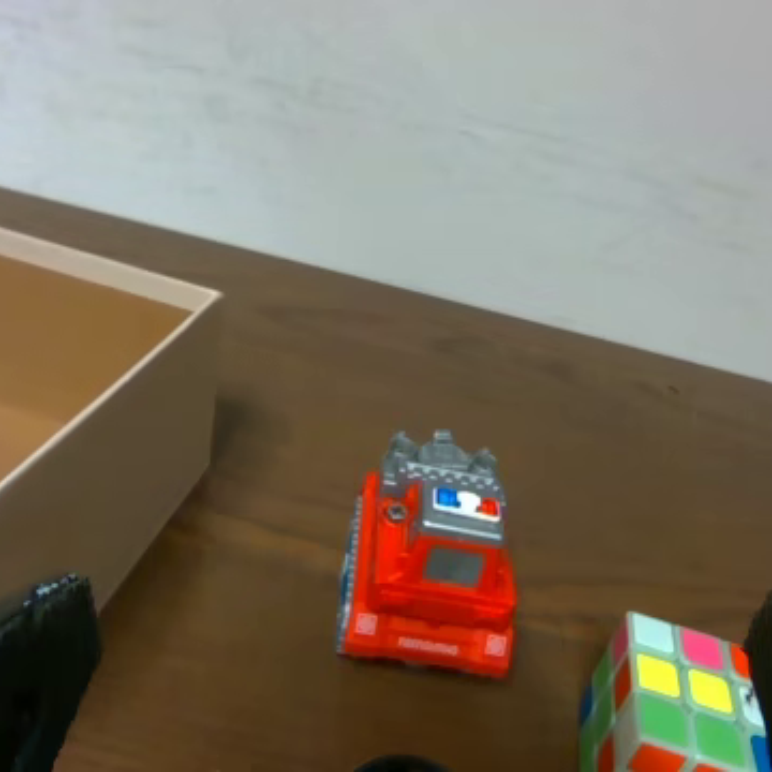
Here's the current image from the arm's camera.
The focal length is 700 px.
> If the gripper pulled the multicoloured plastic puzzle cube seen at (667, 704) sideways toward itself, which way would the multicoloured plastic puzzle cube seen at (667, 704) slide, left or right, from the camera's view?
Left.
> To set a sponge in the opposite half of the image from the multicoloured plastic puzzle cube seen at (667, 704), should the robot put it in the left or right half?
Left.
